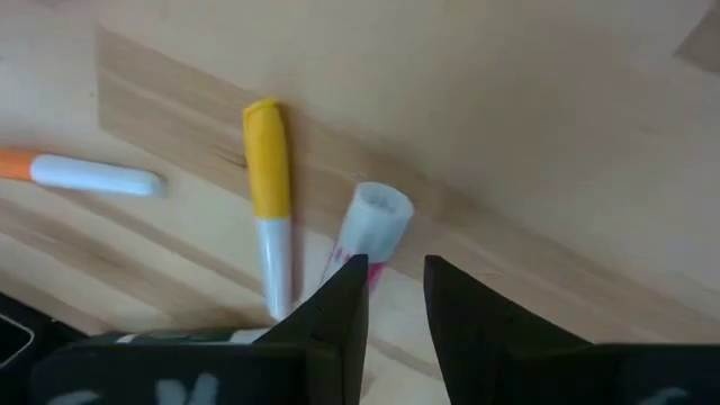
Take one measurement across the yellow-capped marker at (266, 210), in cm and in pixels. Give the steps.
Actual span ≈ 1.2 cm
Edges: (254, 212), (289, 207)
Span in the image = sqrt((289 - 254)^2 + (212 - 207)^2) = 35 px
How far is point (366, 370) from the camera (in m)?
0.161
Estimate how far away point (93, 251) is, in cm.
17.1
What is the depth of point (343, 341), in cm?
6.0
